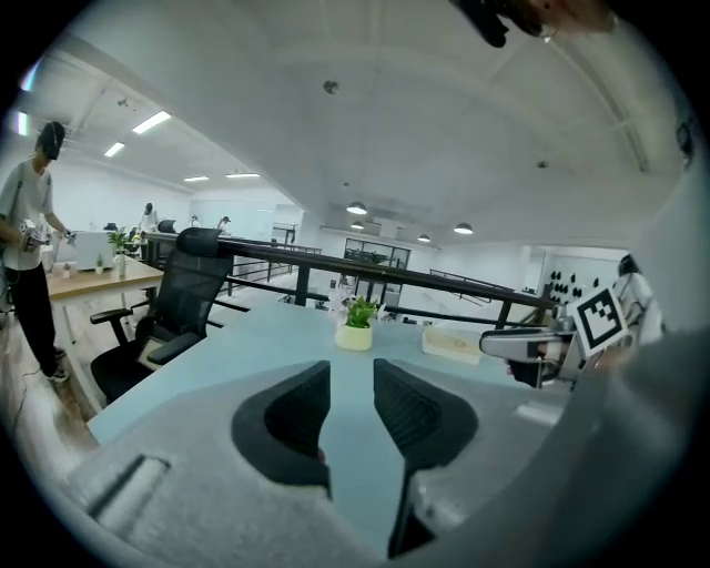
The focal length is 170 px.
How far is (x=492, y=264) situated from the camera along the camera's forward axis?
423.4cm

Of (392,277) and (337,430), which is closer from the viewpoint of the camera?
(337,430)

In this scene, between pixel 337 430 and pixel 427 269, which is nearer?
pixel 337 430

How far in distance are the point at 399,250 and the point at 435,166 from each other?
360.8cm

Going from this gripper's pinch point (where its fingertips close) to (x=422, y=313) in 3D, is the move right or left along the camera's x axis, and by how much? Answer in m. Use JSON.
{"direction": "right", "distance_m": 0.395}

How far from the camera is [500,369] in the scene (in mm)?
455

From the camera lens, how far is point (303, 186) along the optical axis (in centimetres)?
353.0

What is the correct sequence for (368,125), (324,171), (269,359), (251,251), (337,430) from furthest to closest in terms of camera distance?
1. (324,171)
2. (368,125)
3. (251,251)
4. (269,359)
5. (337,430)

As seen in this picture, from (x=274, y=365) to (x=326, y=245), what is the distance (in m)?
6.182

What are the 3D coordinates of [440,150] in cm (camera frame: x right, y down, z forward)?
(156.7, -235.2, 238.0)

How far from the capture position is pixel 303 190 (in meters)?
3.652

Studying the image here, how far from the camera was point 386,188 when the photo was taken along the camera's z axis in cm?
416.1

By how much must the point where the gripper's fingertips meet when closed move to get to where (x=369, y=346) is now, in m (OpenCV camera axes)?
(0.043, 0.165, 0.415)

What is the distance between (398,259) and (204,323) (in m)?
6.263

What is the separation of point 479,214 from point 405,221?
249.1 cm

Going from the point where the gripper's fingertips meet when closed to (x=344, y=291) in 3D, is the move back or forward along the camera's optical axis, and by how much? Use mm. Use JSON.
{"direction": "forward", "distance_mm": 446}

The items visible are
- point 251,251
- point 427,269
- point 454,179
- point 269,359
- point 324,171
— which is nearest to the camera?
point 269,359

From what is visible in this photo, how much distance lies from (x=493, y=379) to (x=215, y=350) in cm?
82.5

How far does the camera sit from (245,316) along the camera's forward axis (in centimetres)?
56.4

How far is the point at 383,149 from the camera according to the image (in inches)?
106.56

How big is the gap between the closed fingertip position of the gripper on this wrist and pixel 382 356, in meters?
0.441

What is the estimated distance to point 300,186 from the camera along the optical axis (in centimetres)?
345.2

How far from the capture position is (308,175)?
336.4cm

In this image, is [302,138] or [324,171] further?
[324,171]

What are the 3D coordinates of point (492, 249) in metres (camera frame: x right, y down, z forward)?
(4.248, -0.960, 4.277)

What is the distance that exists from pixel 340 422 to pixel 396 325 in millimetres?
574

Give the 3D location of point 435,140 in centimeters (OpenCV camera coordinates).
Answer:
(138.1, -238.5, 219.3)
